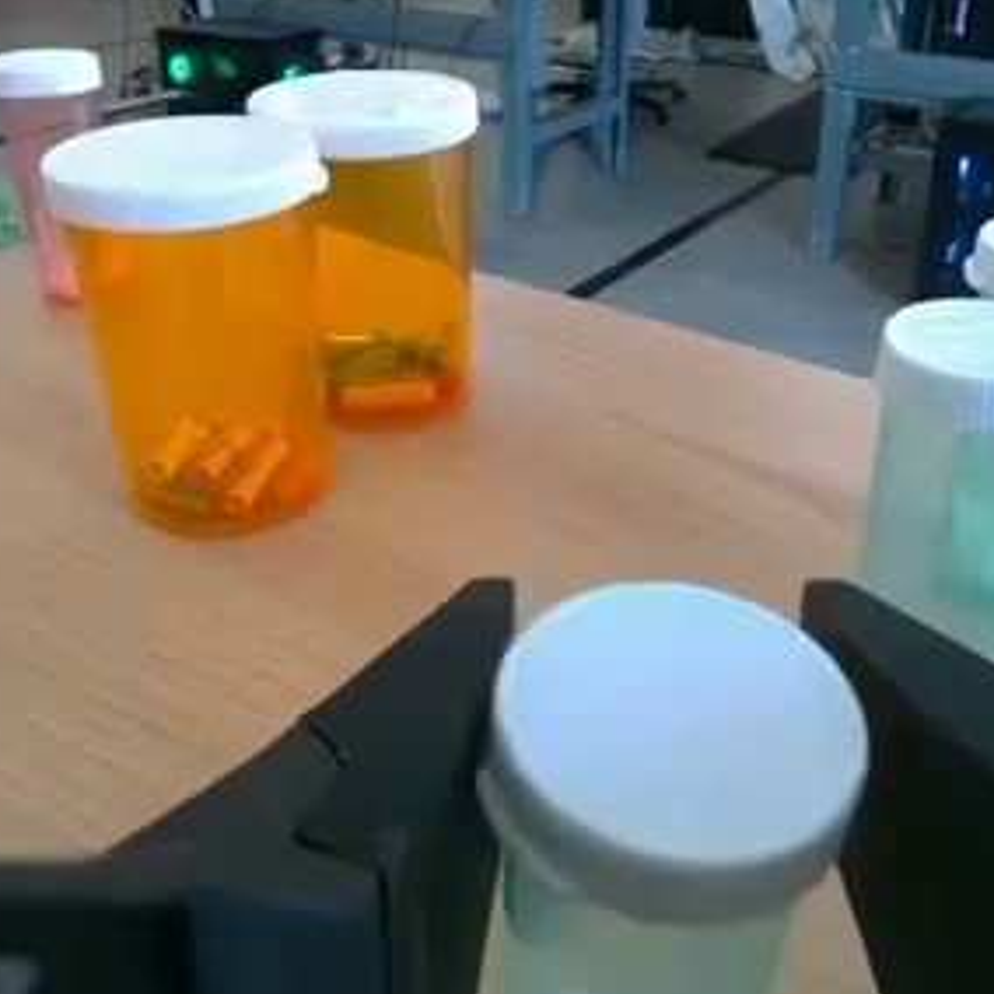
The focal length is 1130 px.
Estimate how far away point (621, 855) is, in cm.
7.6
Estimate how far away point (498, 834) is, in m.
0.083
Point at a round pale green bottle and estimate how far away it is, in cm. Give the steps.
Position in the image: (673, 834)
Opposite edges: (491, 829), (848, 829)
Span in pixels = 848 − 491 = 357 px
Physical span ≈ 2.5 cm
Depth = focal length × physical span / span in pixels = 1130 × 2.5 / 357 = 7.9 cm
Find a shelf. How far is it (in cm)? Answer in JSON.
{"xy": [596, 484], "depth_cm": 21.7}
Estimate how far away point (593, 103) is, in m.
3.697
